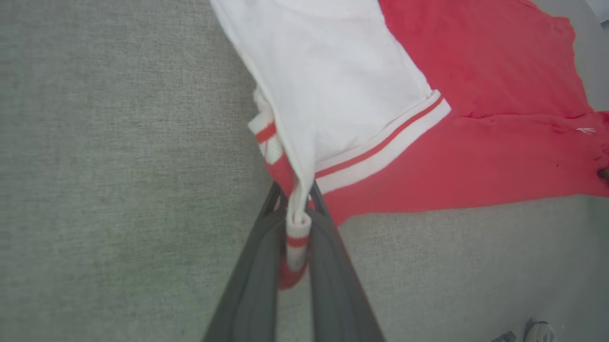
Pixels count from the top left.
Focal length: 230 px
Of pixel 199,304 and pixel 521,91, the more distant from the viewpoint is pixel 521,91.
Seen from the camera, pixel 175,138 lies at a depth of one hundred twenty-seven millimetres.
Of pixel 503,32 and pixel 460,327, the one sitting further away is pixel 503,32.
